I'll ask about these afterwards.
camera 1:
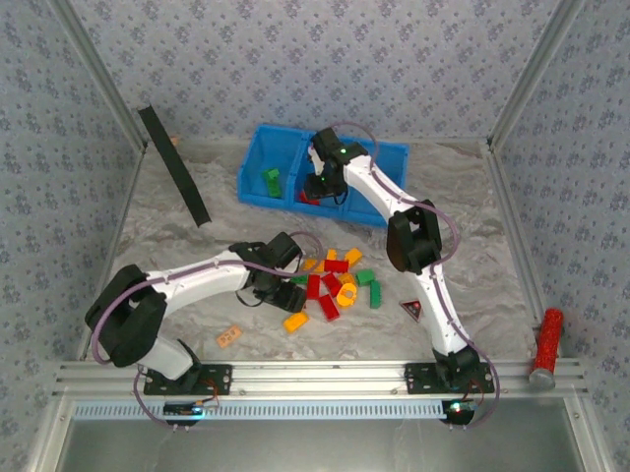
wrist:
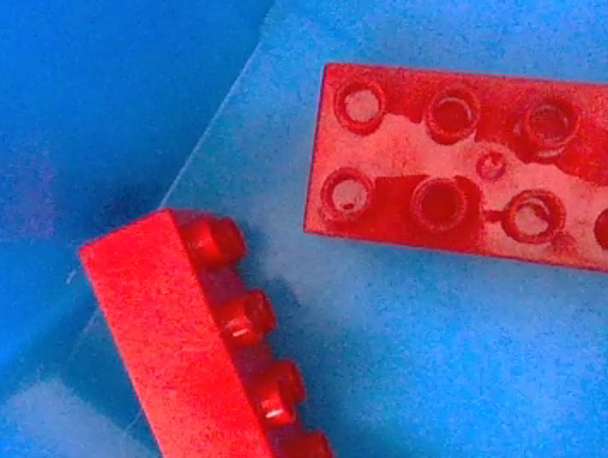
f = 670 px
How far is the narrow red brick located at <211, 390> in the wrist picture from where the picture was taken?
11.4 centimeters
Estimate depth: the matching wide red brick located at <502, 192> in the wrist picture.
12.1 centimeters
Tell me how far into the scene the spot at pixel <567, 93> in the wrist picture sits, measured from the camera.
12.0 centimeters
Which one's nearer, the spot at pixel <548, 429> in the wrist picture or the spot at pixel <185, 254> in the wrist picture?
the spot at pixel <185, 254> in the wrist picture
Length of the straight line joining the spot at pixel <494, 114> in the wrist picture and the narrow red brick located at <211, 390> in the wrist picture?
6.9 centimeters
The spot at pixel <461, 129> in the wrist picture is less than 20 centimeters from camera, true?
yes
